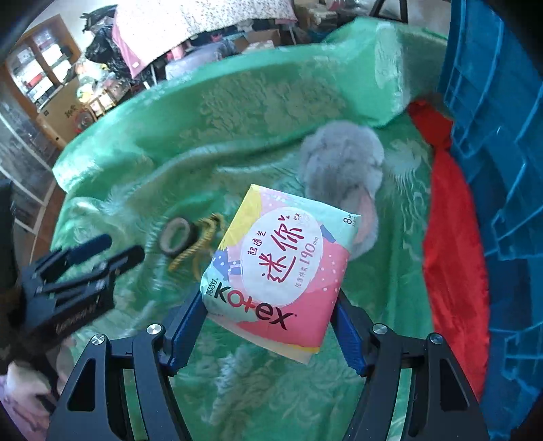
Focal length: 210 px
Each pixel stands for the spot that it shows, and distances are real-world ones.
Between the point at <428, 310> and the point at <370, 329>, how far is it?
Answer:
161 mm
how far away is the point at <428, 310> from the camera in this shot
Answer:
163 mm
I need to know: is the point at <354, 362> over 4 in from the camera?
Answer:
no
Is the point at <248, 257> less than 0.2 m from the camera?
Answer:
yes
